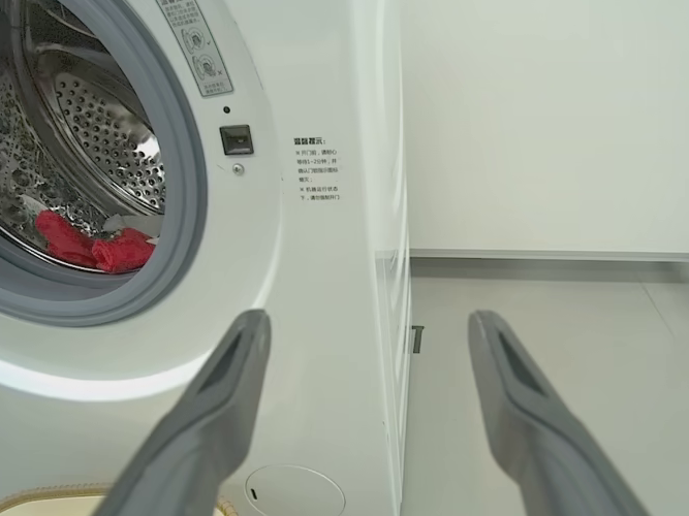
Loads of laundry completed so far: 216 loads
Find the distance between the spot at (51, 35) and the camera. In centimeters, please.
=> 66.0 cm.
What distance separates the white panel at (597, 88) from the camera in centimeters?
=> I'd estimate 78.5 cm.
What is the true 3D distance from the white panel at (597, 88) to the spot at (302, 364) in centimeters?
=> Just about 66.4 cm.
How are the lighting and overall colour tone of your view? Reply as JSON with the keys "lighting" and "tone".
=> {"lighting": "bright", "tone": "pale, mostly white and grey"}
what depth is the spot at (524, 302) at
In centimeters, please.
=> Its depth is about 91.8 cm.
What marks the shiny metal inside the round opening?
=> Lots of small round holes.
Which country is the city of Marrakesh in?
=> Marrakesh is in Morocco.
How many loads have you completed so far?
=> 216 loads
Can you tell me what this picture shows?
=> A gripper's two grey fingers are in front of a white front-loading washing machine with its drum open and some red fabric inside, beside a pale surface and a light floor.
